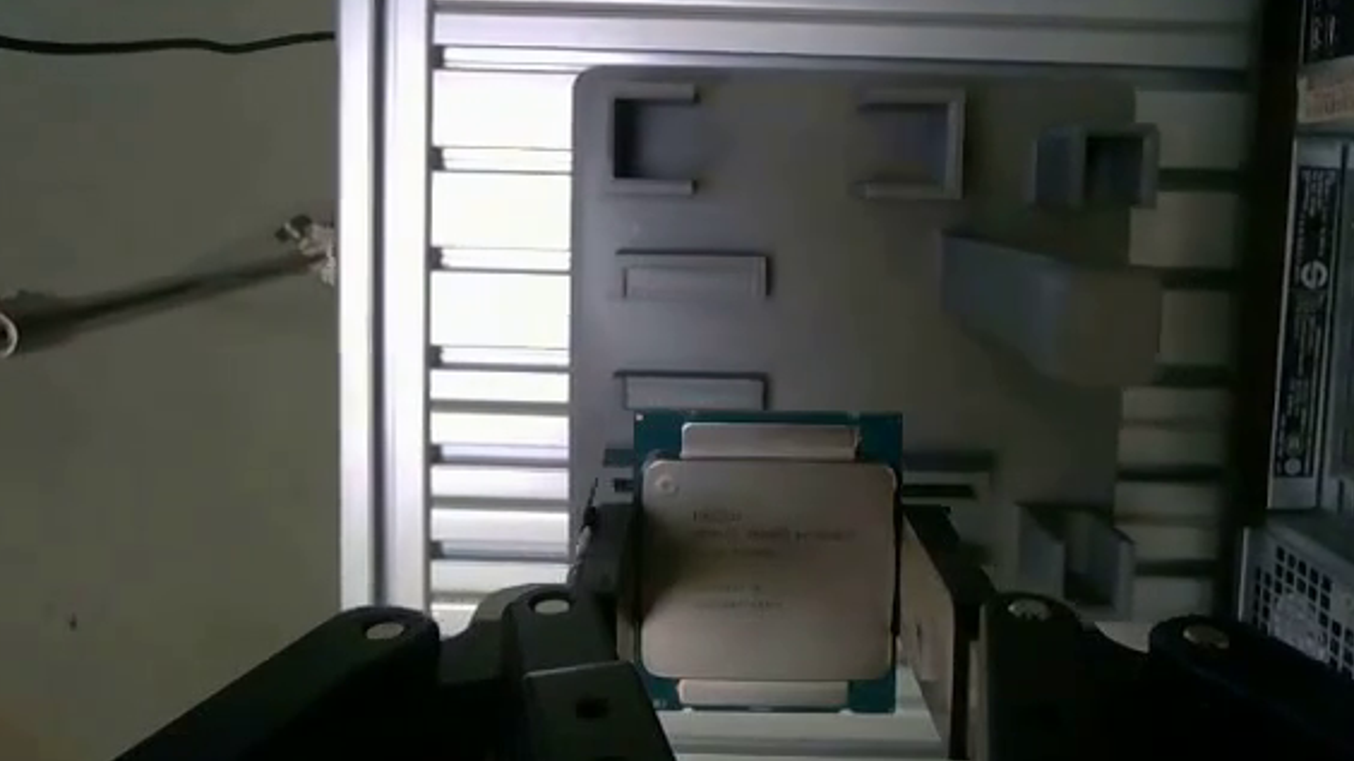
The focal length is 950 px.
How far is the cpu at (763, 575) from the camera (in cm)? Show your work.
Physical size ≈ 4.9 cm
Edges: (760, 706), (767, 416)
Size in the image = √((767 − 760)² + (706 − 416)²) = 290 px
Distance from the camera = focal length × physical size ÷ size in the image = 950 × 4.9 ÷ 290 = 16.1 cm
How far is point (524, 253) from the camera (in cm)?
37.8
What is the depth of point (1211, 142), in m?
0.370
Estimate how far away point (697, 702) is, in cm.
16.1
